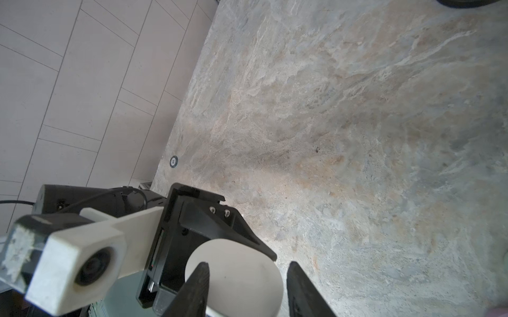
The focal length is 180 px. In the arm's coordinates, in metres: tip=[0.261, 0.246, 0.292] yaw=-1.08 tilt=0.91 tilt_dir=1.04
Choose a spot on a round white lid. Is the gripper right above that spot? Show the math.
Round white lid: at (239, 271)
Where the gripper would land: (252, 269)
Gap right in the picture ≈ -0.006 m
Gap up in the picture ≈ -0.001 m
Picture right, in the arm's axes = (cos(yaw), sin(yaw)) = (cos(-1.08), sin(-1.08)) = (0.471, -0.882)
Picture up, in the arm's axes = (-sin(yaw), cos(yaw)) = (0.882, 0.471)
Move = gap right × picture right + gap up × picture up = -0.006 × (0.471, -0.882) + (-0.001) × (0.882, 0.471) = (-0.004, 0.005) m
Target = tip + move = (0.261, 0.246) + (-0.004, 0.005) = (0.257, 0.251) m
Distance to move = √((-0.004)² + 0.005²) = 0.006 m
Lined up (within 0.02 m)? 0.006 < 0.02, so yes
